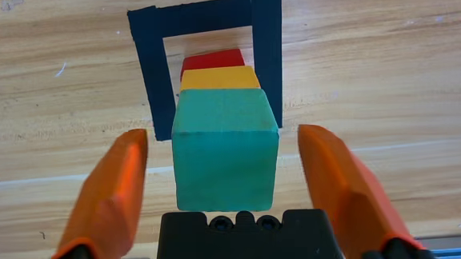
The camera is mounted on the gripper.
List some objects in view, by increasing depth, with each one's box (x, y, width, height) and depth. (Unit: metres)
- green block: [172, 89, 107, 122]; 0.117 m
- yellow block: [181, 66, 79, 24]; 0.162 m
- red block: [180, 49, 65, 31]; 0.214 m

